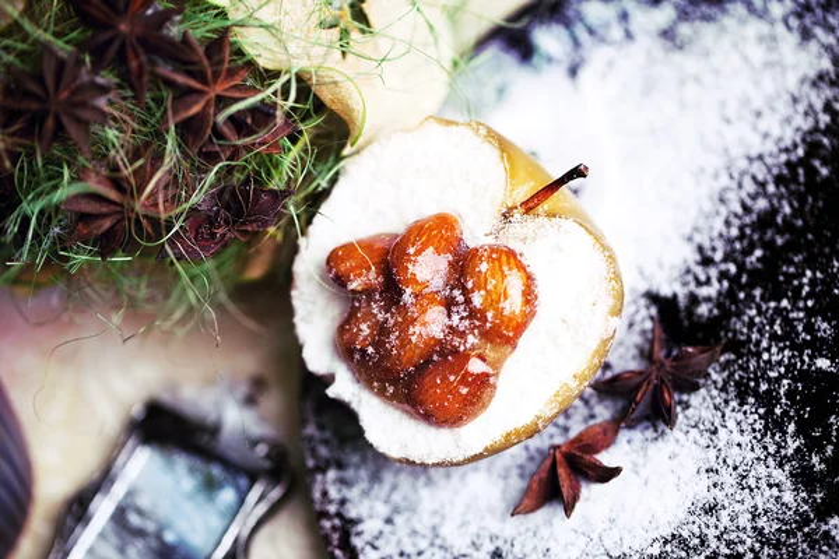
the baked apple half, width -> 7.2 centimetres
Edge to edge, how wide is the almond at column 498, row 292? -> 1.5 centimetres
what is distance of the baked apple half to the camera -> 25.8 centimetres
